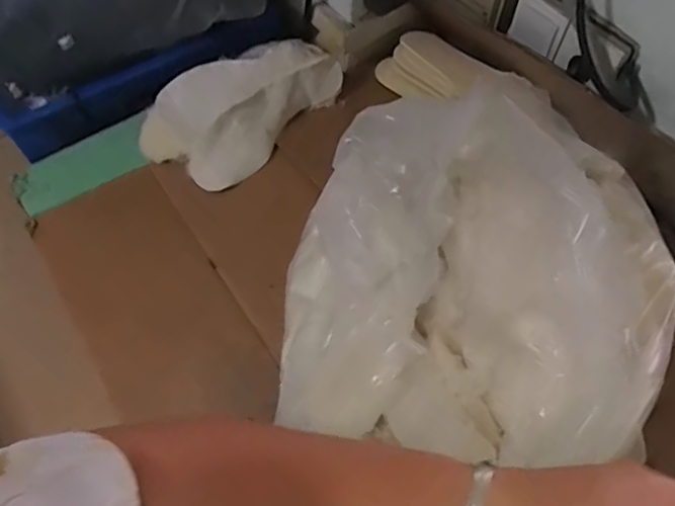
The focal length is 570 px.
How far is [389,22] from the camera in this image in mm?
897

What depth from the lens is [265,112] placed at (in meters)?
0.834

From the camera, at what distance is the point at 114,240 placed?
3.488ft

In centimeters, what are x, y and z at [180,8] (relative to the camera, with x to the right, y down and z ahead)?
(-22.4, -34.9, 81.3)

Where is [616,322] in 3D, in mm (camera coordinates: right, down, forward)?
(247, 61, 503)

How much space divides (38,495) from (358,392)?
0.306 m

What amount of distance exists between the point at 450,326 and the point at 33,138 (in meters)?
0.713

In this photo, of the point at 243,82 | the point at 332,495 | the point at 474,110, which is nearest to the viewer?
the point at 332,495

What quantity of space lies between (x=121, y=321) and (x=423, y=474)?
44.72 inches

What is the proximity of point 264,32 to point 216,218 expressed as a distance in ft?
1.084

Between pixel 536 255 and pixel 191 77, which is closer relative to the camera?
pixel 536 255

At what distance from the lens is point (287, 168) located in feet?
2.924

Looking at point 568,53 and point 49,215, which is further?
point 49,215

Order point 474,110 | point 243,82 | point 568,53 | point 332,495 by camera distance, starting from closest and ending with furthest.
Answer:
point 332,495, point 474,110, point 568,53, point 243,82

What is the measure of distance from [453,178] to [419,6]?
424 millimetres

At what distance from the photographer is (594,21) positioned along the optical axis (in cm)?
76.2

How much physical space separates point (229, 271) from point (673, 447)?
652 mm

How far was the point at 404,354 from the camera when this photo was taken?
0.538m

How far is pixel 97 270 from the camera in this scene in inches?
44.81

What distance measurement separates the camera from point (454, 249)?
0.590 meters

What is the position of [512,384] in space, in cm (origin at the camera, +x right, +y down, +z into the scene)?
(16.5, 12.3, 53.5)

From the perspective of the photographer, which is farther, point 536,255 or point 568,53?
point 568,53

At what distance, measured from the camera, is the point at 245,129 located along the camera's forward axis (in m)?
0.826
